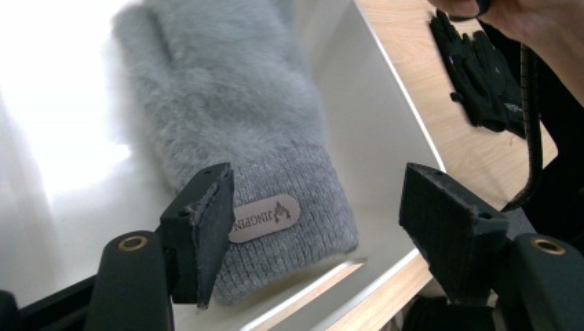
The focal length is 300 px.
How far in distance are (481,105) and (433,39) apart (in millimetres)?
129

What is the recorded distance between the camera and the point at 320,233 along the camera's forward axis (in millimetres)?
159

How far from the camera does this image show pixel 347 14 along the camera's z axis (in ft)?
0.659

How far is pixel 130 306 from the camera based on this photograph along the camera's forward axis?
0.155ft

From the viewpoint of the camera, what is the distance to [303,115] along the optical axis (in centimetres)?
17.8

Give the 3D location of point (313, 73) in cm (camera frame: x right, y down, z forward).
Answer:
(1.6, -7.2, 23.6)

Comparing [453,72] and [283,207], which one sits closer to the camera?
[283,207]

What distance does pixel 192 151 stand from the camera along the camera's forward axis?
15.9 centimetres

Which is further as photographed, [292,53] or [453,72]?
[453,72]

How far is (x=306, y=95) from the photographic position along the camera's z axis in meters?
0.182

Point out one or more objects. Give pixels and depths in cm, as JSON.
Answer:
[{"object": "white bin", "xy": [384, 117], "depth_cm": 19.4}]

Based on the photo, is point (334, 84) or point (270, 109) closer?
point (270, 109)

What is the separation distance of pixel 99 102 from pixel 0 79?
47 millimetres

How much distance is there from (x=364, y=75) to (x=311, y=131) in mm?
60

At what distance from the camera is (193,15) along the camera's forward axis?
0.572 ft

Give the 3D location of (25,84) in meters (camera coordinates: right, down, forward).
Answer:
(-0.153, -0.046, 0.170)

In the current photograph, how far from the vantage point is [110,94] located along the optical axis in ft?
0.633

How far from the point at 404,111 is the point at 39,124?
21.3 cm
